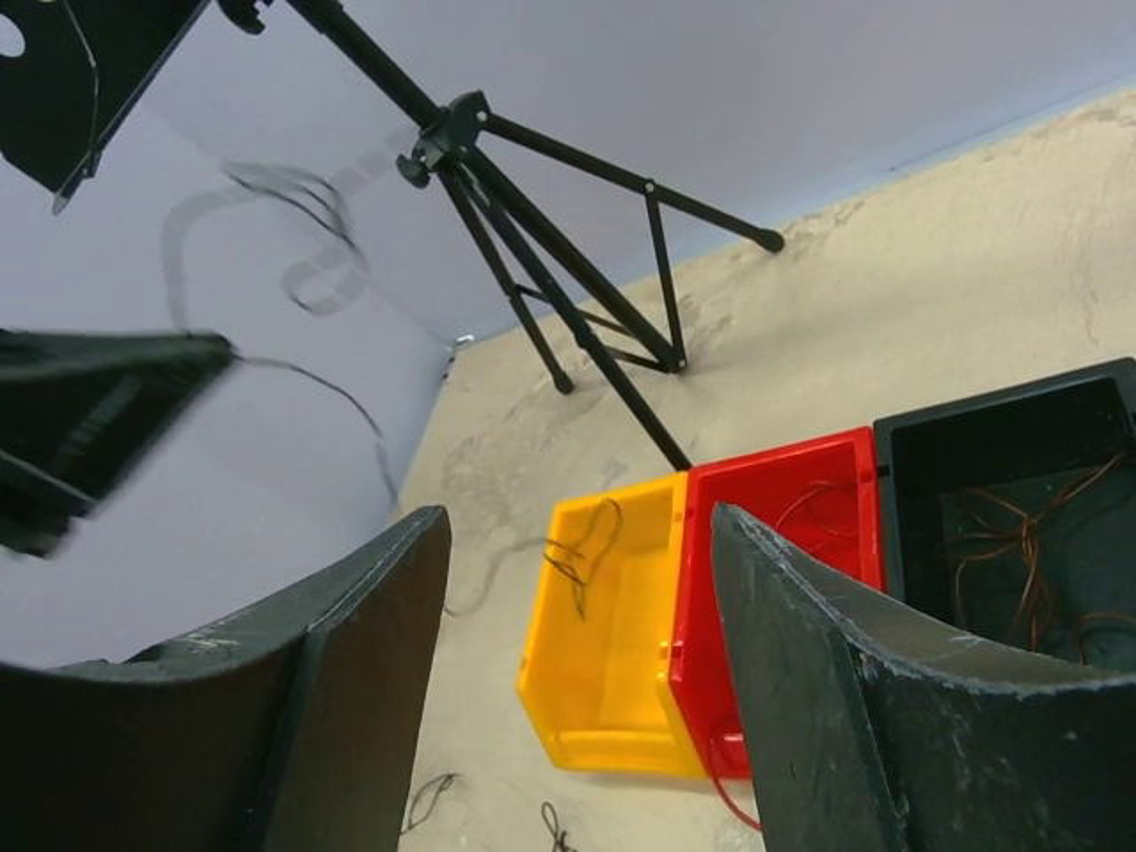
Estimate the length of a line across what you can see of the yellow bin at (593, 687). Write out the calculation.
Real size ≈ 18.1 cm
Edge pixels: (596, 494), (612, 768)
Size in the image = √((612 - 596)² + (768 - 494)²) = 274 px
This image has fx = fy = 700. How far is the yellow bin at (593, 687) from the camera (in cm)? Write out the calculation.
Distance from the camera = focal length · real size / size in the image = 700 · 18.1 / 274 = 46.2 cm
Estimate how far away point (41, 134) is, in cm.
41.4
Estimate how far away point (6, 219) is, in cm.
67.4
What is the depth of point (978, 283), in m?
0.482
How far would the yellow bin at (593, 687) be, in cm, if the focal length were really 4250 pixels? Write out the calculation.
Distance from the camera = focal length · real size / size in the image = 4250 · 18.1 / 274 = 280.7 cm
